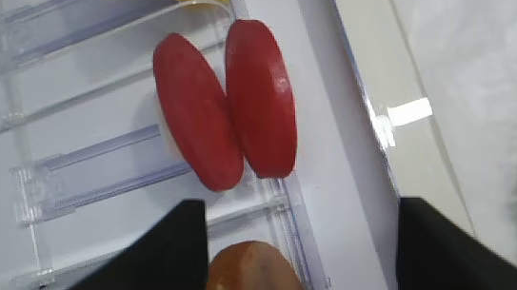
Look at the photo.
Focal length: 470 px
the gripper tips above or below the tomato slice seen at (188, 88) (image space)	below
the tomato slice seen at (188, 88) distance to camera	23 centimetres
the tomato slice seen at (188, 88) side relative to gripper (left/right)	left
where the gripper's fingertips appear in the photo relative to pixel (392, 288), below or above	above
